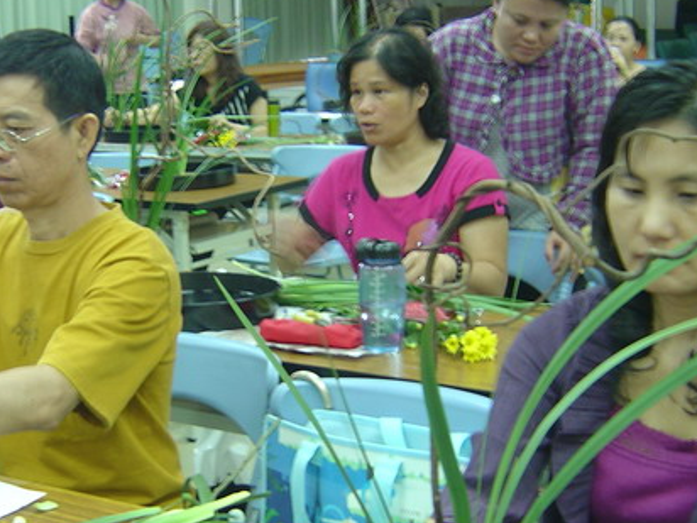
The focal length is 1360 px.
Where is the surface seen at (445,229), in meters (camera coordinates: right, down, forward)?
(0.07, -0.02, 0.93)

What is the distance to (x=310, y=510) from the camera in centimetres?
186

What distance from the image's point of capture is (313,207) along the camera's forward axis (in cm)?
341

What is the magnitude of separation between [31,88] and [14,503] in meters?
0.70

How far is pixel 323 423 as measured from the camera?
1.87m

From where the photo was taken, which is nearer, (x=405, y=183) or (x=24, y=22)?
(x=405, y=183)

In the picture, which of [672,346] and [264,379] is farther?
[264,379]

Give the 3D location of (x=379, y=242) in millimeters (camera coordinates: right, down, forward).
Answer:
(60, -36, 2668)

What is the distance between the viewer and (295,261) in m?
3.32

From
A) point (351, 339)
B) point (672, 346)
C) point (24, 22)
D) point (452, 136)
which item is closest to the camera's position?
point (672, 346)

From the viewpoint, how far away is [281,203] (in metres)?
4.93

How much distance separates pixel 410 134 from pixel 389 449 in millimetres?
1625

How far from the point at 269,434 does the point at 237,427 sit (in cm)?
44

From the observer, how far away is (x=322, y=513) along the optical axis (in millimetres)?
1848

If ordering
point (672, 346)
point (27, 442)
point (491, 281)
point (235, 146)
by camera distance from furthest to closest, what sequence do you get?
point (235, 146) > point (491, 281) > point (27, 442) > point (672, 346)

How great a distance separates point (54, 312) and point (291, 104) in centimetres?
826

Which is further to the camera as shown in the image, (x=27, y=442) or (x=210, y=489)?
(x=27, y=442)

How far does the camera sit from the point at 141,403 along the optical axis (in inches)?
80.6

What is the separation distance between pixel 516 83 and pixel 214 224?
1389mm

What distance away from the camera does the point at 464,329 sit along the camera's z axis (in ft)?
8.66

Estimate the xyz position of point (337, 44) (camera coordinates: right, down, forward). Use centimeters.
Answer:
(-8, -158, 1000)

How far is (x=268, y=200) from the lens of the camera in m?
4.97

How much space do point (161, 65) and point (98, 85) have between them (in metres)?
1.05
